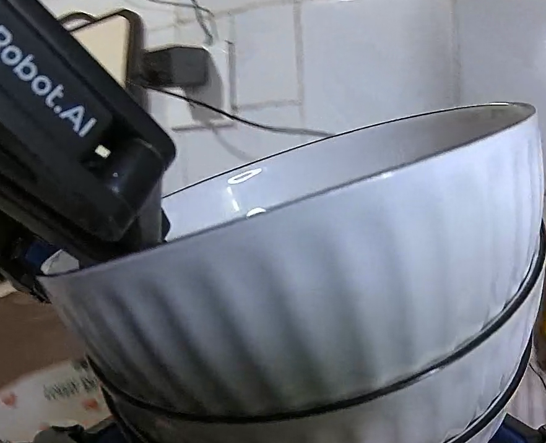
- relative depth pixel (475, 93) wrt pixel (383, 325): 315 millimeters
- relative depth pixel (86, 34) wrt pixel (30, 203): 461 millimeters
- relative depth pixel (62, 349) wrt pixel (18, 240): 299 millimeters
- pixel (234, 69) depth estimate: 476 millimeters
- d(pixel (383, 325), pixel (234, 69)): 454 millimeters
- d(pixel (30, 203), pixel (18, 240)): 71 millimeters
